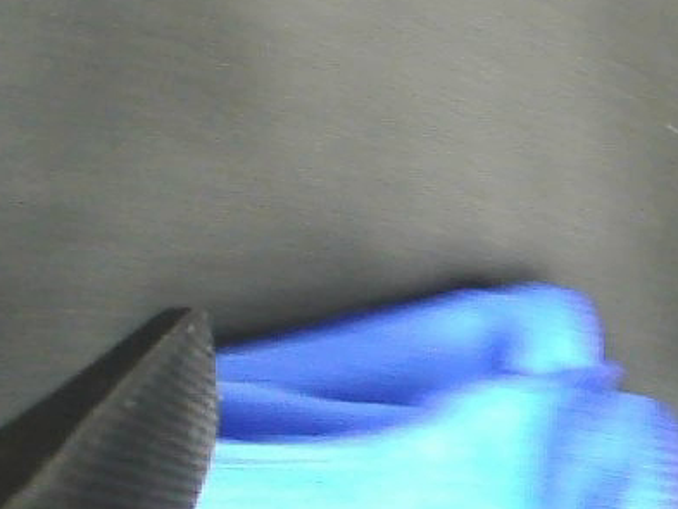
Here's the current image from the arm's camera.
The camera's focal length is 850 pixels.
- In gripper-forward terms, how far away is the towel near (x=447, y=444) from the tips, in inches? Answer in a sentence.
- Along the tool axis, the towel near (x=447, y=444) sits beyond the tool tip by 4.8 inches.
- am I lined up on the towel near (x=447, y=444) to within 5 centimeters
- Nope
